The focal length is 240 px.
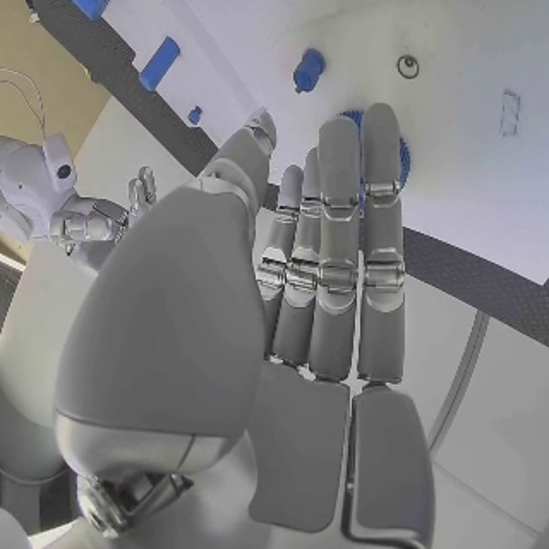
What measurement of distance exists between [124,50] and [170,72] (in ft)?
0.457

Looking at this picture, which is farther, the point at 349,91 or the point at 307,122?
the point at 307,122

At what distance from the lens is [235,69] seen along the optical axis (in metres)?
0.146

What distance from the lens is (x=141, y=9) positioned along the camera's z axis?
12.1 centimetres

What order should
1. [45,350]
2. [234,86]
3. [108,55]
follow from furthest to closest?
[45,350] → [108,55] → [234,86]

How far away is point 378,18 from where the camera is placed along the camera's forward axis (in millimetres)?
70

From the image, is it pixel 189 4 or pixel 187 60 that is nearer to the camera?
pixel 189 4

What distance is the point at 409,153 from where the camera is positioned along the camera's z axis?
0.423 feet

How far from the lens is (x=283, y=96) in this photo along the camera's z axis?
149mm

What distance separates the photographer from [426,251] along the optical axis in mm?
221

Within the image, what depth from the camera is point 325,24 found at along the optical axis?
85mm

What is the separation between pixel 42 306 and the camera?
776 mm

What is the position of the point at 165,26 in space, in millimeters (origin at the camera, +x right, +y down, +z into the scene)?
(-76, -148, 118)

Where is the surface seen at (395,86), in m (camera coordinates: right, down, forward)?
(0.065, -0.071, 0.095)

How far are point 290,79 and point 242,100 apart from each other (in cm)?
5.4

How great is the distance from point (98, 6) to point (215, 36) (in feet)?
0.391

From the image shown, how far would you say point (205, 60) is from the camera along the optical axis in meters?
0.139

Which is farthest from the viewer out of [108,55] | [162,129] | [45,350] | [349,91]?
[45,350]

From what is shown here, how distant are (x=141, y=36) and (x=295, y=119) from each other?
178mm

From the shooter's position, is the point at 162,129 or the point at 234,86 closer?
the point at 234,86

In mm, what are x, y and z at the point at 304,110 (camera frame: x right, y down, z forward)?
(25, -93, 151)

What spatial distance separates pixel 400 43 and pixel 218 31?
11.7 centimetres

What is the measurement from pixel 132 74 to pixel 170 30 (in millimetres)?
235
